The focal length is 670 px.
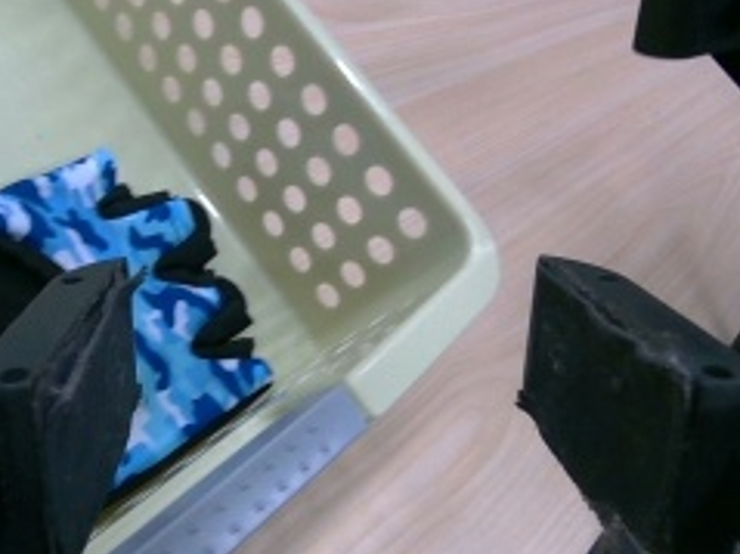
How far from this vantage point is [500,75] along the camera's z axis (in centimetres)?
38.2

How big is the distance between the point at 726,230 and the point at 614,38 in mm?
151

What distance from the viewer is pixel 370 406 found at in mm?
139

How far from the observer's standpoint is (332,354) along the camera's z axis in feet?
0.638

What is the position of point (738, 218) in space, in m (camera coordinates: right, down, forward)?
(0.222, -0.036, 0.439)

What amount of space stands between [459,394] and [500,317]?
0.046 metres

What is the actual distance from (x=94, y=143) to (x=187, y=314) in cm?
7.8

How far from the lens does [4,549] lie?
0.063 meters

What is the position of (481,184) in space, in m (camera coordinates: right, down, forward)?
(0.052, -0.045, 0.329)

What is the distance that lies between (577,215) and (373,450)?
0.610 feet

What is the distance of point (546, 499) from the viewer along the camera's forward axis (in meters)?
0.264

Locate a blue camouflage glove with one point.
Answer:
(44,267)

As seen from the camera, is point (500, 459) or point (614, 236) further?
point (614, 236)

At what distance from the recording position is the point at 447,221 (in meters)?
0.181

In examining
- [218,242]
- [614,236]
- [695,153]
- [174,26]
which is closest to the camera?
[174,26]

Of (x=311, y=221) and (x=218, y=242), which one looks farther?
(x=218, y=242)

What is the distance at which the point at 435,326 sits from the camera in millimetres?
158

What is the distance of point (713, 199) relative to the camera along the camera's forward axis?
0.435 metres
